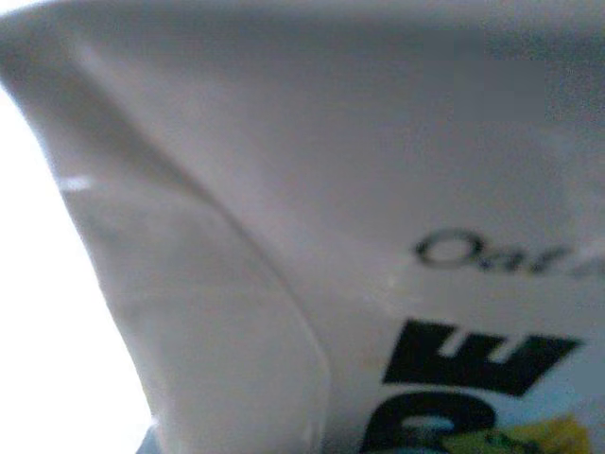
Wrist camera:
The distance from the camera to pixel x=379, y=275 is 10.0 cm.
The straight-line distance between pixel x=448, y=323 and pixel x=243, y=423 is 6.1 cm.
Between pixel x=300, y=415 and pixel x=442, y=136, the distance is 8.6 cm.
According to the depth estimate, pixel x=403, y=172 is 11.0 cm from the camera.
